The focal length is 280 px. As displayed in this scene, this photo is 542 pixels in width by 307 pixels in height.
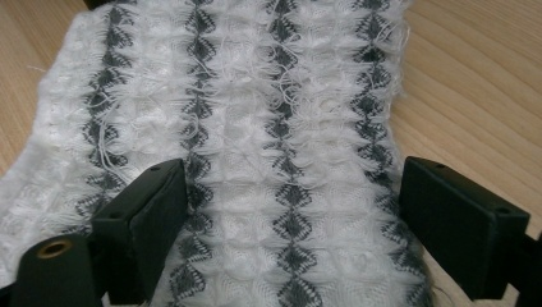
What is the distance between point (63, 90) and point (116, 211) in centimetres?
8.0

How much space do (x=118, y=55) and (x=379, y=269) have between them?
130mm

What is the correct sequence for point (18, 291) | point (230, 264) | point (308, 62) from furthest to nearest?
point (308, 62), point (230, 264), point (18, 291)

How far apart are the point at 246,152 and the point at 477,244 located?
0.07 metres

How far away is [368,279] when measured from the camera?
0.08m

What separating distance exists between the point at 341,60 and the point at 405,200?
6.0cm

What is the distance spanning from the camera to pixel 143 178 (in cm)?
7.8

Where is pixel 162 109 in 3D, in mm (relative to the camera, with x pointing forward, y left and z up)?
(108, 42, 17)

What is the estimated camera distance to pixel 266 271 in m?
0.09

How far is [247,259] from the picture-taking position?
0.287 ft

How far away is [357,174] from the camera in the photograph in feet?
0.32

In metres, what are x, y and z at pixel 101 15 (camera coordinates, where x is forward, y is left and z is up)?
(0.128, 0.079, 0.064)

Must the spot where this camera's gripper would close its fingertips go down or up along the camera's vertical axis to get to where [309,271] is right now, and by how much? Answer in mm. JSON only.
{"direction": "down", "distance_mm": 30}

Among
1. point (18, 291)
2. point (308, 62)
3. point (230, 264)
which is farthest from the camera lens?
point (308, 62)

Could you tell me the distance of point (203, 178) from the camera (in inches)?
3.82

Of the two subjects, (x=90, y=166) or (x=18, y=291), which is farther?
(x=90, y=166)

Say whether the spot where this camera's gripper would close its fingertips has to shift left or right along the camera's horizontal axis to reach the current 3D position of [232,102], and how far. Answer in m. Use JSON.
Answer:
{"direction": "left", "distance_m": 0.024}

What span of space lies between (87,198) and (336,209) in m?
0.09

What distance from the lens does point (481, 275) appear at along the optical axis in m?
0.06

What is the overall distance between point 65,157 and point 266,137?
0.238 feet

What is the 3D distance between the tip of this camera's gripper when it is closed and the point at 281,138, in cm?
1.6

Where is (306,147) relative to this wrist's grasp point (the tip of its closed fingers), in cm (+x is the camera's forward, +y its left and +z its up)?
(-1.2, -0.4, 0.9)

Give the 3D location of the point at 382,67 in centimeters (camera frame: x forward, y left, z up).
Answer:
(11.0, -4.5, 3.4)

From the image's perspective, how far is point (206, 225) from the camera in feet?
0.30

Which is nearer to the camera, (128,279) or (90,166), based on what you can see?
(128,279)

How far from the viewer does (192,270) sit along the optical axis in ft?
0.28

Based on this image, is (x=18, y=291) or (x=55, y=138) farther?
(x=55, y=138)
